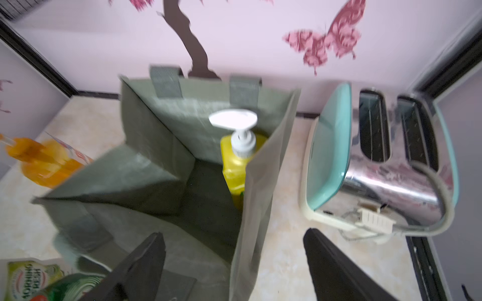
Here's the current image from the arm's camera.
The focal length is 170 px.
The lateral shift required before the jaws line up with the grey-green shopping bag at (157,166) is 130 mm to the left.
Straight-line range from the fingertips to the yellow AXE pump bottle at (236,169): 155 mm.
For the fingertips to be even with the grey-green shopping bag at (157,166), the arm must advance 169 mm.
